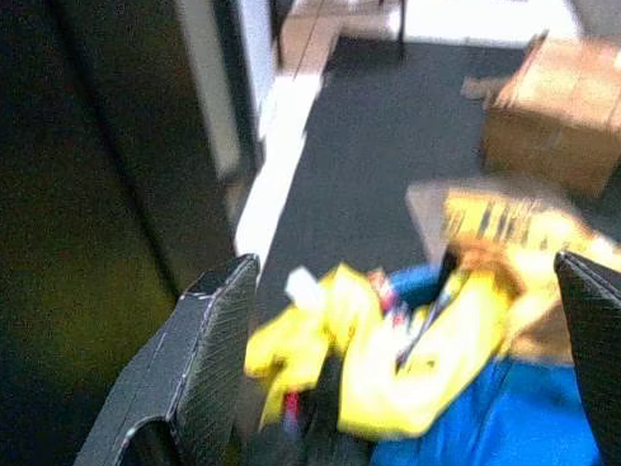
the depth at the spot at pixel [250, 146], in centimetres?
117

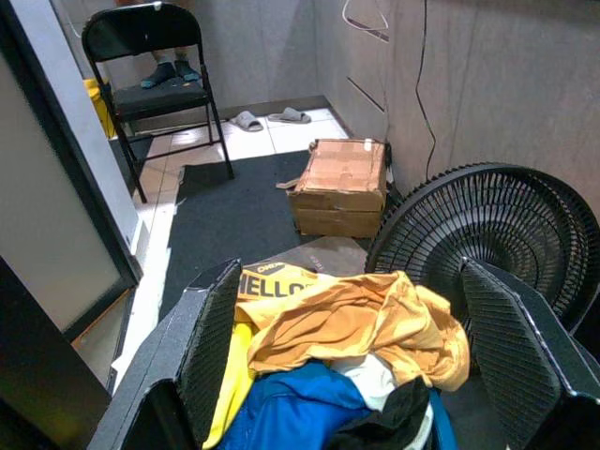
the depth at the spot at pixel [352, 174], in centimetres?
123

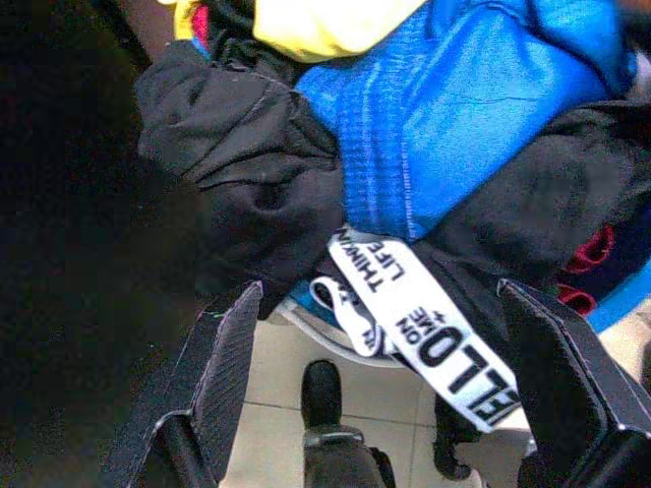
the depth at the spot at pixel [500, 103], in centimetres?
18

